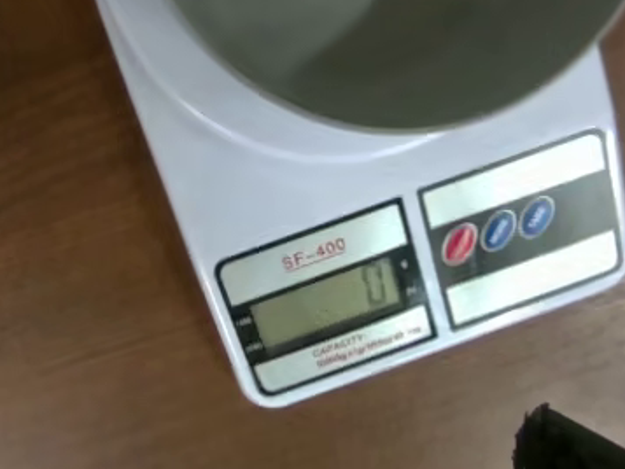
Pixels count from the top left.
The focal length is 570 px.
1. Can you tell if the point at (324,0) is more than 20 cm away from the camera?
nope
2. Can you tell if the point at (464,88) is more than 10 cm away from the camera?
yep
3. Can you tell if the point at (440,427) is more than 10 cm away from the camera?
yep
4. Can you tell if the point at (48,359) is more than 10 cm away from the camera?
yep
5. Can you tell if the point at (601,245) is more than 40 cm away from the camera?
nope
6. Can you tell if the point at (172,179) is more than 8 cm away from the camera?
yep
